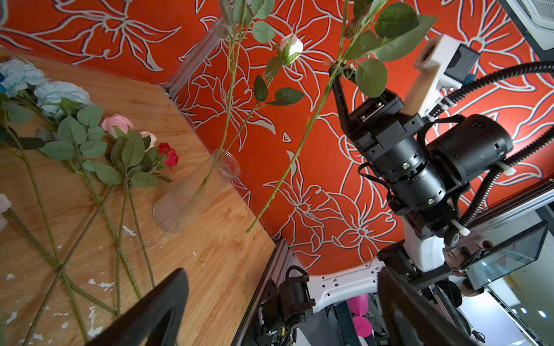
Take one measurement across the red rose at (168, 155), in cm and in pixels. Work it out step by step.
Real span ≈ 6.2 cm
Edge pixels: (163, 143), (173, 166)
Span in pixels = sqrt((173 - 163)^2 + (166 - 143)^2) = 25 px
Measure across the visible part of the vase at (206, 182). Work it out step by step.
Real span ≈ 21.4 cm
Edge pixels: (159, 226), (234, 157)
Span in pixels = sqrt((234 - 159)^2 + (226 - 157)^2) = 102 px
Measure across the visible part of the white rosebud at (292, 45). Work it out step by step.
Real span ≈ 5.4 cm
Edge pixels: (280, 57), (299, 39)
Span in pixels = sqrt((299 - 280)^2 + (57 - 39)^2) = 26 px
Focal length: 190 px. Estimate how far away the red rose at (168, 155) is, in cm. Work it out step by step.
Depth = focal length * real span / span in pixels = 190 * 6.2 / 25 = 47.1 cm
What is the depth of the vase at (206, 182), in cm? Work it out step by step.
Depth = focal length * real span / span in pixels = 190 * 21.4 / 102 = 39.9 cm
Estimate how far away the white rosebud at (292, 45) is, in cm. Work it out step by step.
Depth = focal length * real span / span in pixels = 190 * 5.4 / 26 = 39.5 cm
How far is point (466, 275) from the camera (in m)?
0.55
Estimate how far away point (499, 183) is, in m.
0.59
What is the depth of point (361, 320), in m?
0.74
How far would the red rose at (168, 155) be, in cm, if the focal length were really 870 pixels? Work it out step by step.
Depth = focal length * real span / span in pixels = 870 * 6.2 / 25 = 215.8 cm
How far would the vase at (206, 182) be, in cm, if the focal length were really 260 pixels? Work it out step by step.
Depth = focal length * real span / span in pixels = 260 * 21.4 / 102 = 54.5 cm
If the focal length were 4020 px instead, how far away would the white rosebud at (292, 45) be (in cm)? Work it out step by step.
Depth = focal length * real span / span in pixels = 4020 * 5.4 / 26 = 834.9 cm
